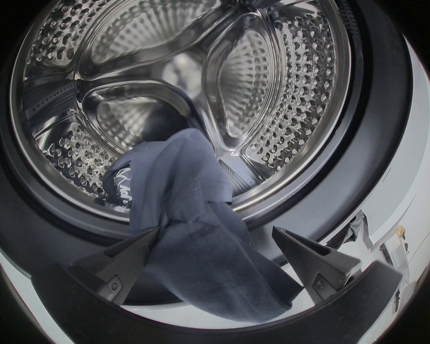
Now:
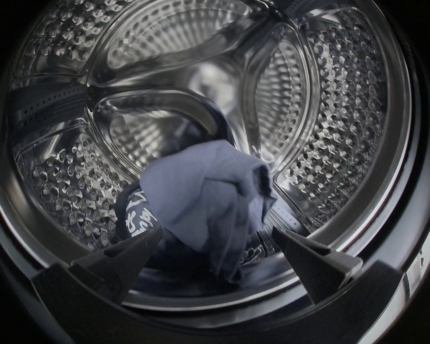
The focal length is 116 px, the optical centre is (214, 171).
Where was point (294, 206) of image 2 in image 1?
[255, 171]
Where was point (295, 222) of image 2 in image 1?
[251, 181]
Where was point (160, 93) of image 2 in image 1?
[138, 83]
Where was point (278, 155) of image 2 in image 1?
[245, 130]
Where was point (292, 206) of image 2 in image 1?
[254, 170]
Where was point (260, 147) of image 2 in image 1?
[226, 124]
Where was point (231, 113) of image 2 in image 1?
[200, 96]
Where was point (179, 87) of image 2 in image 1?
[154, 78]
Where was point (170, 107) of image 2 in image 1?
[147, 94]
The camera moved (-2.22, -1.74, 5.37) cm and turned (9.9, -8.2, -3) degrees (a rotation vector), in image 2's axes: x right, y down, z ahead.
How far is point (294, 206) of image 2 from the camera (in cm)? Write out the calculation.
Match in image 1: (255, 171)
Lens distortion: too large to triangulate
Depth ≈ 20.7 cm
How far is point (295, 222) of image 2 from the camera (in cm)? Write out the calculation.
Match in image 1: (251, 181)
Lens distortion: too large to triangulate
Depth ≈ 15.4 cm
